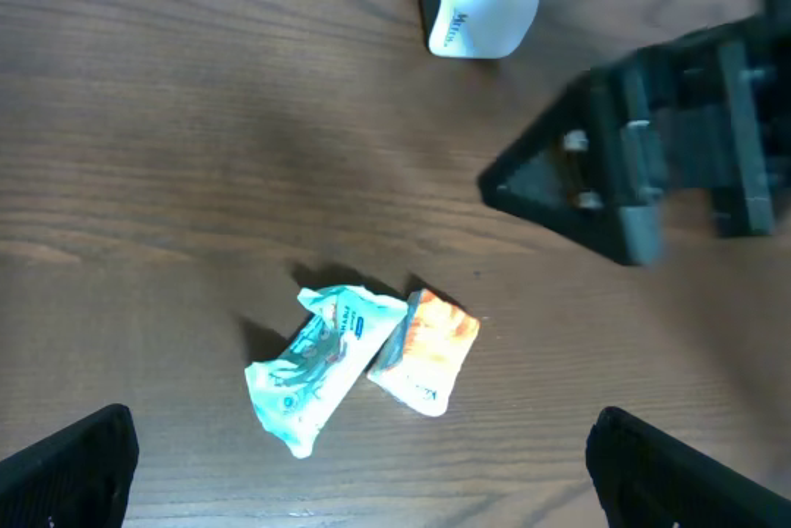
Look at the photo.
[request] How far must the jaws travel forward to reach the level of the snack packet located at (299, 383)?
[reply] Roughly 163 millimeters.
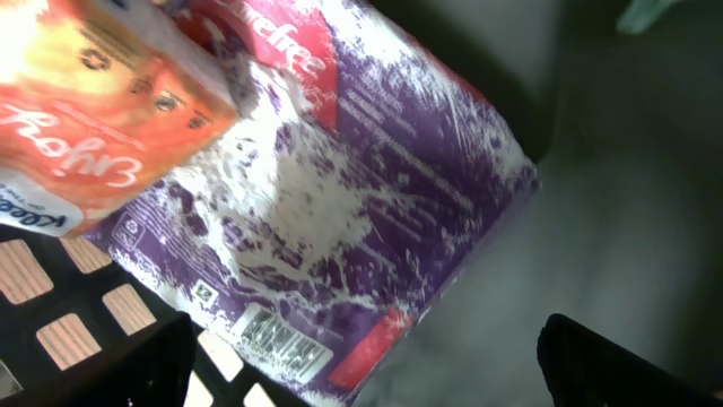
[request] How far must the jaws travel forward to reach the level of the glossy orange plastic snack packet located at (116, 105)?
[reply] Roughly 15 millimeters.
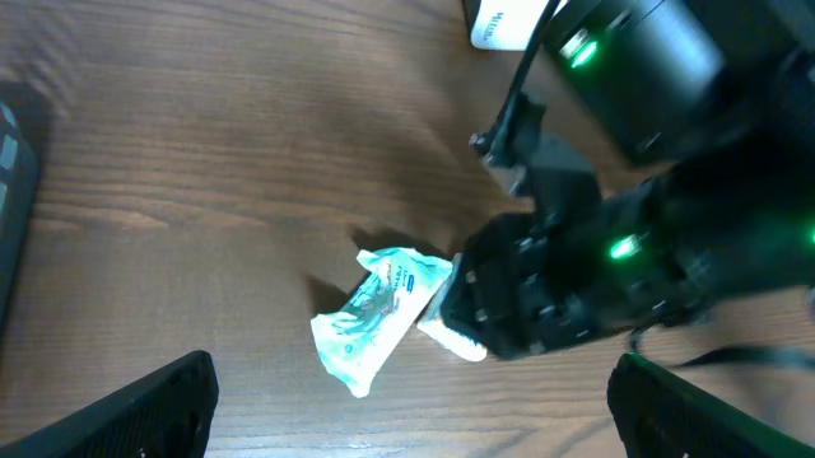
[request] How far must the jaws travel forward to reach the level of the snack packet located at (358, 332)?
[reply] Roughly 163 millimeters.
